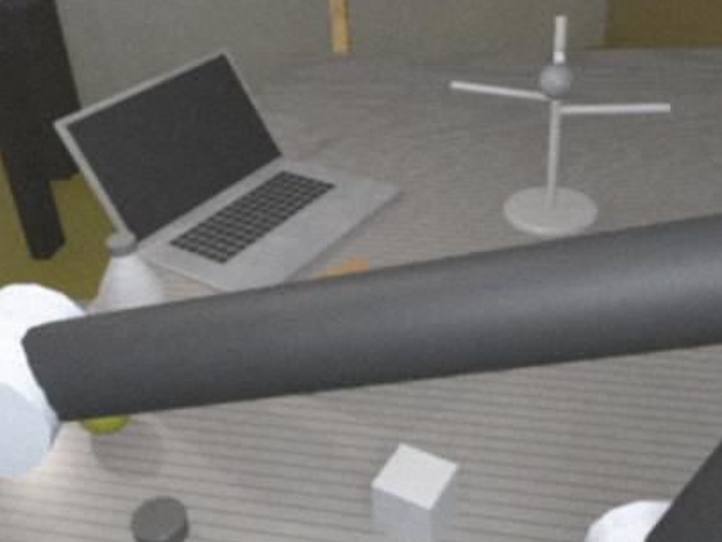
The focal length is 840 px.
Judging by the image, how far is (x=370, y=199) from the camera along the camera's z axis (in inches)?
49.95

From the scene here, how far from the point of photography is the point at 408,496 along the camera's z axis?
72.6cm

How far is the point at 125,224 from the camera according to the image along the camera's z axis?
3.862 feet

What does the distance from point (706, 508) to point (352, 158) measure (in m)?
1.060

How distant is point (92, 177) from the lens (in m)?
1.157

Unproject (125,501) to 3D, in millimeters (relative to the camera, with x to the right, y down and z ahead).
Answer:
(-227, 222, 810)

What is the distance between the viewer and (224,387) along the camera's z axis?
407 millimetres

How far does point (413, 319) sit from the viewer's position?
1.239 ft

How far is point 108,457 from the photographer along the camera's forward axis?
862mm

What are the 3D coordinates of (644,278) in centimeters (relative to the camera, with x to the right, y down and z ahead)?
(11.6, 0.2, 35.4)

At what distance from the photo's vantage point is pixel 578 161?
135.5cm

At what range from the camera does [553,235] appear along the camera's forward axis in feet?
3.811

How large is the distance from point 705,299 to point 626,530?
18.7cm

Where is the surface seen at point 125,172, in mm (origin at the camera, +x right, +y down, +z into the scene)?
(-341, -143, 1194)
